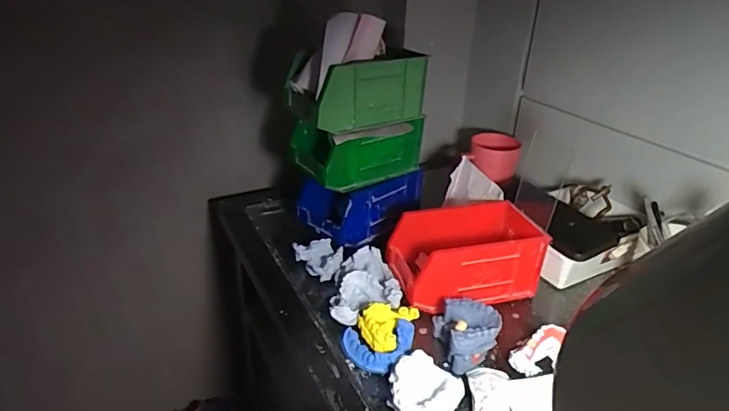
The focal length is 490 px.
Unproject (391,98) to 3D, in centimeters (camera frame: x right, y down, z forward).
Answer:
(3.5, -13.6, 62.3)

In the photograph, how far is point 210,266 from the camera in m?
0.90

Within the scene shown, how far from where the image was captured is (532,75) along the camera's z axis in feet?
2.77

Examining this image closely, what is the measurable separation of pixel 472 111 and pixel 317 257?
482mm

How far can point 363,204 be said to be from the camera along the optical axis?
25.95 inches

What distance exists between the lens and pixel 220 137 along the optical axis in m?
0.80

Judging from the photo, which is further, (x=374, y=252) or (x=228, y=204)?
(x=228, y=204)

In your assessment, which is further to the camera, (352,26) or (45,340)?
(45,340)

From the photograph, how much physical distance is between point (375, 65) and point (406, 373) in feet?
1.16

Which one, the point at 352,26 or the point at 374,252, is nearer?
the point at 352,26

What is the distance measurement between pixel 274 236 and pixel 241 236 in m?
0.06

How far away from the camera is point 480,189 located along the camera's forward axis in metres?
0.69

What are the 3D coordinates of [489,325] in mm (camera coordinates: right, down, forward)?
(129, 124, 506)

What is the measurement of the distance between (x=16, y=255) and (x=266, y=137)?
41.2 cm

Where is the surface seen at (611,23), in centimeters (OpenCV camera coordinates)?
(38.1, -28.1, 75.8)

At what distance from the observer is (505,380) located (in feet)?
1.55

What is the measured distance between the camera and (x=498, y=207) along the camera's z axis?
0.63m

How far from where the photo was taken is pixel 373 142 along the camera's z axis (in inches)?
25.38

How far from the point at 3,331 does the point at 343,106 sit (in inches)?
26.61

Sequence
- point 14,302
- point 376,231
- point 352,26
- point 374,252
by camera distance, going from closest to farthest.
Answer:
point 352,26 < point 374,252 < point 376,231 < point 14,302

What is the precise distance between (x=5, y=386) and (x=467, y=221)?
827 mm

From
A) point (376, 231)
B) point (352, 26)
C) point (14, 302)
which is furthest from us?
point (14, 302)

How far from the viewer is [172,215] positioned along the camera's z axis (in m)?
0.84
